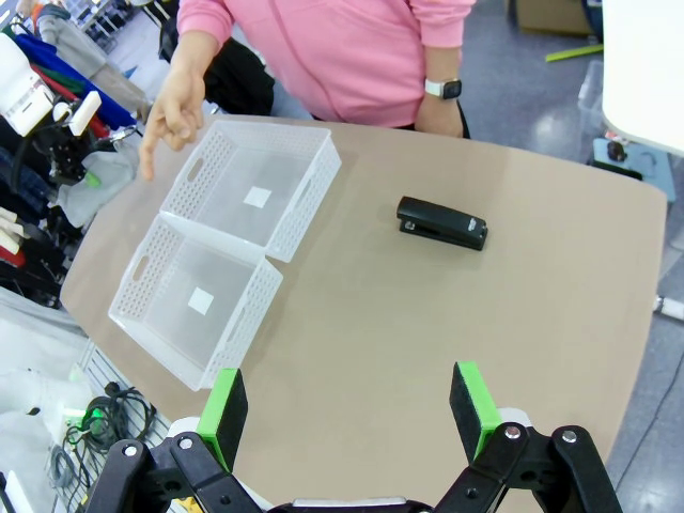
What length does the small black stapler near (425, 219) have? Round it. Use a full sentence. The actual length of the small black stapler near (425, 219) is close to 12 cm.
